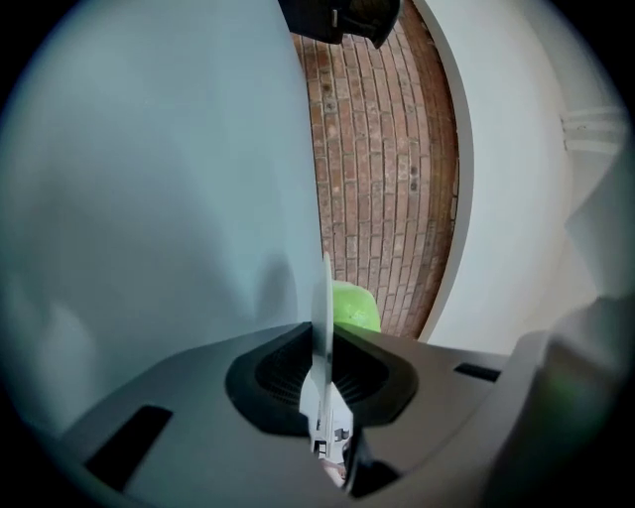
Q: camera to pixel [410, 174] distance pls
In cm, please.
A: Roughly 54 cm.
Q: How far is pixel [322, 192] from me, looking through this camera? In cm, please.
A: About 61 cm.
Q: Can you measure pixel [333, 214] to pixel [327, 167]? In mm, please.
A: It's about 202 mm.
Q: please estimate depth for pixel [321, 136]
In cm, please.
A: Pixel [321, 136] sits about 52 cm away.
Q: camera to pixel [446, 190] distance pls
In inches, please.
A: The camera is 21 in from pixel [446, 190].
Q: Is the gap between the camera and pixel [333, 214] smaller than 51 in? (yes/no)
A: yes
